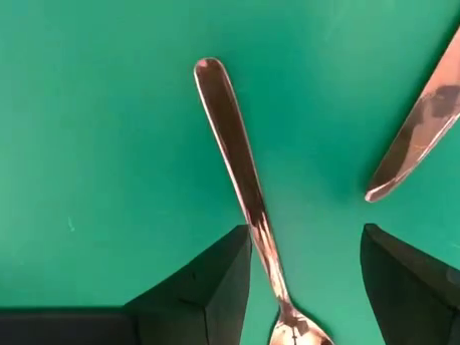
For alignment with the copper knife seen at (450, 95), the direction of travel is right.
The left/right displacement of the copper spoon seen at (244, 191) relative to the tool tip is 2.0 cm left.
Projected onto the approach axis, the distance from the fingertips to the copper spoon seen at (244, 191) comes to 1.2 cm.
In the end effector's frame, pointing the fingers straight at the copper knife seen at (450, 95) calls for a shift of 5.0 cm right and 4.5 cm up.
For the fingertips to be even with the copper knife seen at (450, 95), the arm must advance 1.6 cm.
